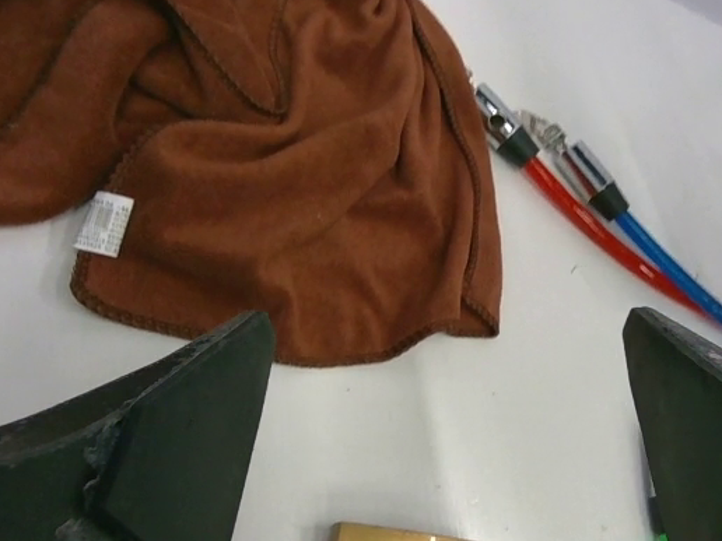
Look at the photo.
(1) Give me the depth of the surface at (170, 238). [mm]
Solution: 262 mm.
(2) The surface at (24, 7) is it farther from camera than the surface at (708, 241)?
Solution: No
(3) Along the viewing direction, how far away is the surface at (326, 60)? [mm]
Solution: Close to 362 mm.
